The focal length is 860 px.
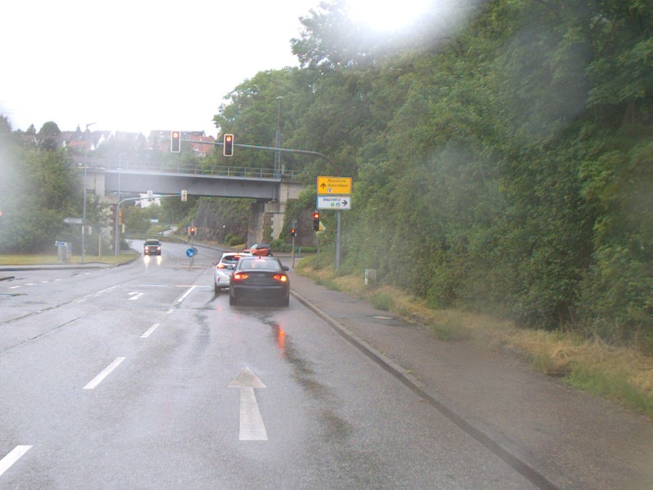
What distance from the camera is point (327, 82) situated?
51.8 meters

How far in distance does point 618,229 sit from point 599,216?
864 mm

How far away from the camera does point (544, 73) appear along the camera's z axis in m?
14.6

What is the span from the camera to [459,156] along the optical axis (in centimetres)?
2057

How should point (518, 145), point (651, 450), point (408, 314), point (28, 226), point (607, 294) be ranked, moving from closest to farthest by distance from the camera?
1. point (651, 450)
2. point (607, 294)
3. point (518, 145)
4. point (408, 314)
5. point (28, 226)

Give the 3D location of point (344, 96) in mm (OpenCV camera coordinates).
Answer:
(1005, -8100, 49308)

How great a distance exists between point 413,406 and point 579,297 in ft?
21.0

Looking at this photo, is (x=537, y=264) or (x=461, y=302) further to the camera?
(x=461, y=302)

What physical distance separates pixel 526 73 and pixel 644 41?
140 inches

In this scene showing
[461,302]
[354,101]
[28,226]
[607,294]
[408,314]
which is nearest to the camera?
[607,294]

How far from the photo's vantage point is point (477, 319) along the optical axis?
1769 centimetres

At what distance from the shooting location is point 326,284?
120 ft

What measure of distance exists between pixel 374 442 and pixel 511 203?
10329 mm

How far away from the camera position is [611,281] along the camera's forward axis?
1294 centimetres

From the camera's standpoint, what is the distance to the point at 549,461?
246 inches

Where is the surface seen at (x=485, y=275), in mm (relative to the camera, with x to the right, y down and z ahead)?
(3376, 610, 18480)

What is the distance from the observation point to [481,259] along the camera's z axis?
726 inches

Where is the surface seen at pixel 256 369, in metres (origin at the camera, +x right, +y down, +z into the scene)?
(-0.96, 1.61, 11.55)

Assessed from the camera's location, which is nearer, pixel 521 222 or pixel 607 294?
pixel 607 294

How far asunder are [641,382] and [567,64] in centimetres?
515

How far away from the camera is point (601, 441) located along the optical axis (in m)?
7.20

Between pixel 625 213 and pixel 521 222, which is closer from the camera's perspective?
pixel 625 213

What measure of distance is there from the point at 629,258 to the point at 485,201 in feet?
19.2
